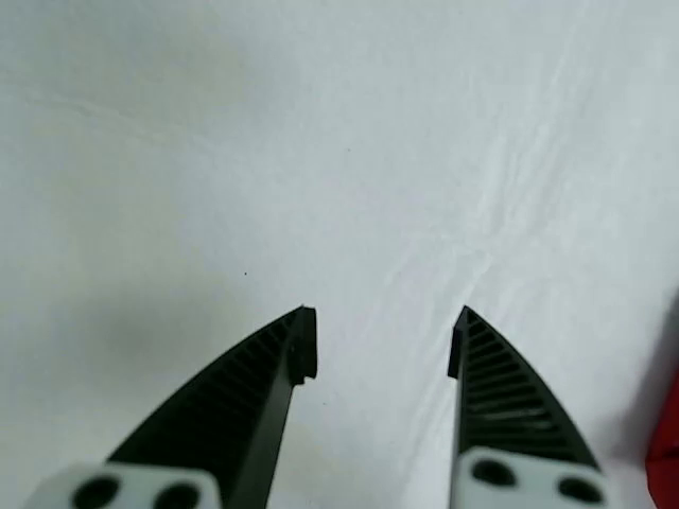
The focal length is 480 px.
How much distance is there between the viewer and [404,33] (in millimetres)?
218

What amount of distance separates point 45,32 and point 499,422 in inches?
10.38

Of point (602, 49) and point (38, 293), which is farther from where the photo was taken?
point (38, 293)

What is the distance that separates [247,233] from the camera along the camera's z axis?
0.239 meters

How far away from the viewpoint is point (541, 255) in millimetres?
228

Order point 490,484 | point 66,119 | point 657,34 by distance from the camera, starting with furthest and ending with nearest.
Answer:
point 66,119 > point 657,34 > point 490,484

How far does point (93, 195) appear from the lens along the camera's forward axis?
0.243 metres

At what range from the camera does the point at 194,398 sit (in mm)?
96

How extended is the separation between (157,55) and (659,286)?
261mm

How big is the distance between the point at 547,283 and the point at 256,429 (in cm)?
18.3

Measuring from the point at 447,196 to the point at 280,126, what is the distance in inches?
3.39

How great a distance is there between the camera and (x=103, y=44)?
9.07 inches

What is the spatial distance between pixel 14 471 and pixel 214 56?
25.7cm

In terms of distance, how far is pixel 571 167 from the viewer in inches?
8.68

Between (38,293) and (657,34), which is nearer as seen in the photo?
(657,34)

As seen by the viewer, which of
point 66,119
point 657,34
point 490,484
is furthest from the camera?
point 66,119

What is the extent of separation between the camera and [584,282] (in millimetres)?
229

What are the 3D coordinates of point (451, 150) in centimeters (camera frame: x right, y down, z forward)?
(5.2, -5.0, 22.4)

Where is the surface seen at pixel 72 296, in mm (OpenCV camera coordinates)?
(-140, 21, 252)

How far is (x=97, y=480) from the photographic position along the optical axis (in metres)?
0.074

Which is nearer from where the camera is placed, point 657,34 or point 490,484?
point 490,484

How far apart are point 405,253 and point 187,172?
11.5 centimetres

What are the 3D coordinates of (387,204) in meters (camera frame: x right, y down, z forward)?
(0.023, -0.025, 0.230)
